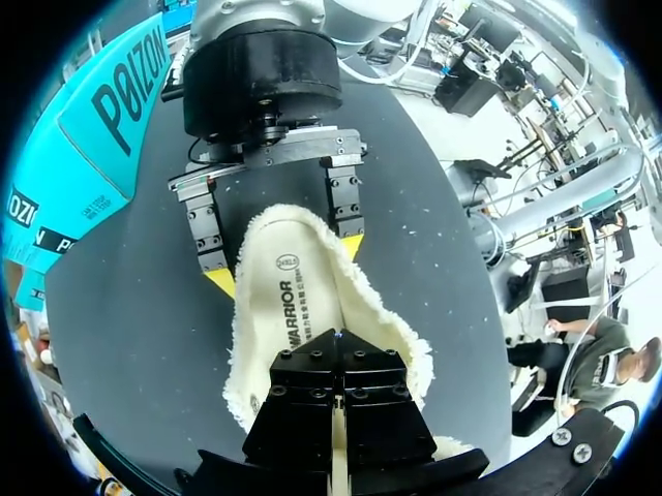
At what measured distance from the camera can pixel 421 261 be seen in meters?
0.22

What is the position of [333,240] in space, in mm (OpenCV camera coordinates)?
(-2, -10, 156)

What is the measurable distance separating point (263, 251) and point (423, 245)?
166 mm

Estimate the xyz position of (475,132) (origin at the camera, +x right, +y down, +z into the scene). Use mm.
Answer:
(1460, -1279, 1706)

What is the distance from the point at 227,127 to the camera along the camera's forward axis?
0.253 feet

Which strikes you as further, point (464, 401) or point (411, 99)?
point (411, 99)

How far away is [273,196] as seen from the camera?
0.20m

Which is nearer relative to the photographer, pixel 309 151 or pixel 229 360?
pixel 309 151

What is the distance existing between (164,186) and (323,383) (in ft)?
0.77

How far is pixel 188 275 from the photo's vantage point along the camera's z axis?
0.16 metres

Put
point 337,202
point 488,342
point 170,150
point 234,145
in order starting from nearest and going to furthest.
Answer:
point 234,145
point 337,202
point 170,150
point 488,342

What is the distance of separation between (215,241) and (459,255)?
25.7 centimetres

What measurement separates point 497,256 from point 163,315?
114.5 cm

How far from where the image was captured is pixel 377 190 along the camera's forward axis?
229mm

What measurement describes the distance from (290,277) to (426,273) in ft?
0.47

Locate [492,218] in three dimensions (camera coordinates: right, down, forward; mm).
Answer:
(765, -173, 867)

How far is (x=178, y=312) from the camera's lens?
0.15 metres

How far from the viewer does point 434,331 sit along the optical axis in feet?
0.68

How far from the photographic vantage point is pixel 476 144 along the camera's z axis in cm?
162.8

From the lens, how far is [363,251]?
0.21m

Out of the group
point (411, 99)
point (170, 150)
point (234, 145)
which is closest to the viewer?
point (234, 145)

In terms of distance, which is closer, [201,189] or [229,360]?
[201,189]

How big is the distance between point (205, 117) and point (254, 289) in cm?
11.7
